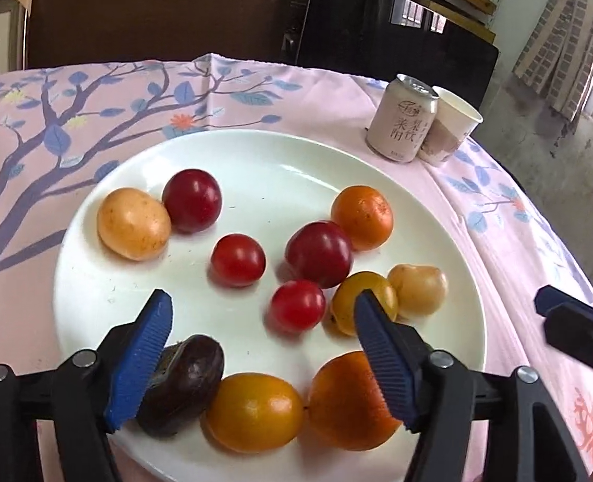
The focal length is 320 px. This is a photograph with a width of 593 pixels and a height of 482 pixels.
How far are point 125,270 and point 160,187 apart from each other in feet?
0.208

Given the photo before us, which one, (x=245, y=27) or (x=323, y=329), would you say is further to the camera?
(x=245, y=27)

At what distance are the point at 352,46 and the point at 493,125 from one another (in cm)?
89.9

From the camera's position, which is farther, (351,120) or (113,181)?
(351,120)

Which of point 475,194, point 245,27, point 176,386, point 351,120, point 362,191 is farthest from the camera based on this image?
point 245,27

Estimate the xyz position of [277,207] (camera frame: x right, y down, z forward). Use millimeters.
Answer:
(-14, -25, 235)

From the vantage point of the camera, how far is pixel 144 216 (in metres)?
0.159

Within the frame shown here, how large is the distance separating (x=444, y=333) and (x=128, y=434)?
0.186 metres

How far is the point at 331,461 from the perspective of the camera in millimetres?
126

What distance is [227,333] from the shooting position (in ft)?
0.537

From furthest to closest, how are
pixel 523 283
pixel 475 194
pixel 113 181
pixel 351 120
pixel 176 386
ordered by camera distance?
pixel 351 120 → pixel 475 194 → pixel 523 283 → pixel 113 181 → pixel 176 386

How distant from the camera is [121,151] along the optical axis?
0.230 m

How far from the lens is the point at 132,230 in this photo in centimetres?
15.3

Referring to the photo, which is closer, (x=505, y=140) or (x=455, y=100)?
(x=455, y=100)

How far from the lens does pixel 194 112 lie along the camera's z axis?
0.297 metres

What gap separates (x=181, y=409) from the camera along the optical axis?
10.1cm

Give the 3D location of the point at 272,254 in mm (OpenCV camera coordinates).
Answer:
(-15, 8, 207)

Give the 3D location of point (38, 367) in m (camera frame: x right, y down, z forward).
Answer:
(-0.127, 0.069, 0.115)

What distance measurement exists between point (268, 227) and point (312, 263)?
57 mm

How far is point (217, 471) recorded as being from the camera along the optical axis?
10.3 cm

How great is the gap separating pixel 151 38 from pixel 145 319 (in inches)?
38.21

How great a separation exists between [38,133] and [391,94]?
0.362m

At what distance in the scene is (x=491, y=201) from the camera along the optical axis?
13.70 inches
